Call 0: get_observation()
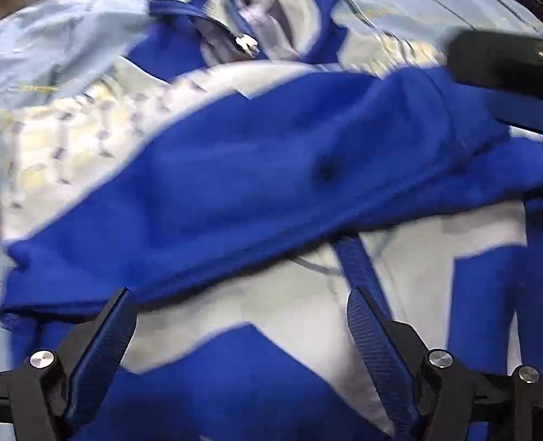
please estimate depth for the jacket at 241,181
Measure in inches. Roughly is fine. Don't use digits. six inches
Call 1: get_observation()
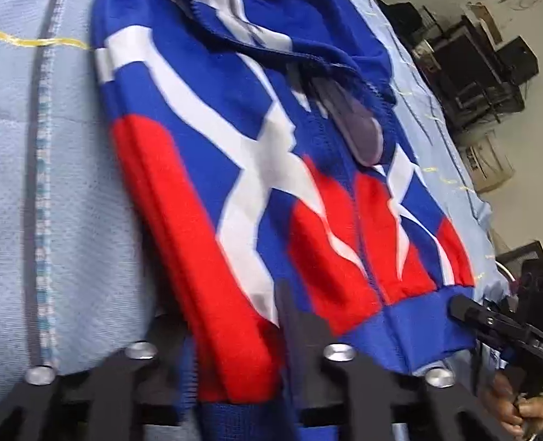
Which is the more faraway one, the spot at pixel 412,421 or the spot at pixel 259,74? the spot at pixel 259,74
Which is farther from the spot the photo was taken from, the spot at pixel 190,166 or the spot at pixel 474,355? the spot at pixel 474,355
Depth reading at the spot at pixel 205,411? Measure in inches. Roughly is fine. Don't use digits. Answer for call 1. four inches
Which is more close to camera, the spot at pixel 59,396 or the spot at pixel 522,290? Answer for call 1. the spot at pixel 59,396
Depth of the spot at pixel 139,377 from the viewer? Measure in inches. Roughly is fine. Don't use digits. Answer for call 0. five inches
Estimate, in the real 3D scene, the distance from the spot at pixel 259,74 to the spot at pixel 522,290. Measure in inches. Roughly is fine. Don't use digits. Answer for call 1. thirteen inches
